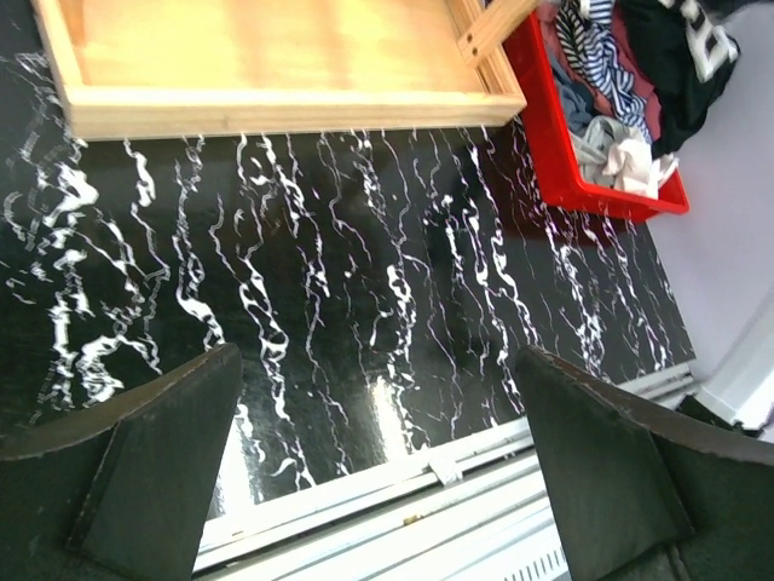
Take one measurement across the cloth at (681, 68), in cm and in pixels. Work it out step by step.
Actual span: about 14.0 cm
Endpoints: (646, 77), (738, 56)
Span in pixels = sqrt((738 - 646)^2 + (77 - 56)^2) = 94 px
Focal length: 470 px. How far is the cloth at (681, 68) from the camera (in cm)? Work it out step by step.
Distance = focal length * actual span / span in pixels = 470 * 14.0 / 94 = 70.0 cm
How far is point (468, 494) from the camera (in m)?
0.499
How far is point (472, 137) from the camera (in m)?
0.678
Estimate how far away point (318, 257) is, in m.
0.494
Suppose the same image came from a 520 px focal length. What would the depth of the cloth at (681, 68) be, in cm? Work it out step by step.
Distance = focal length * actual span / span in pixels = 520 * 14.0 / 94 = 77.4 cm
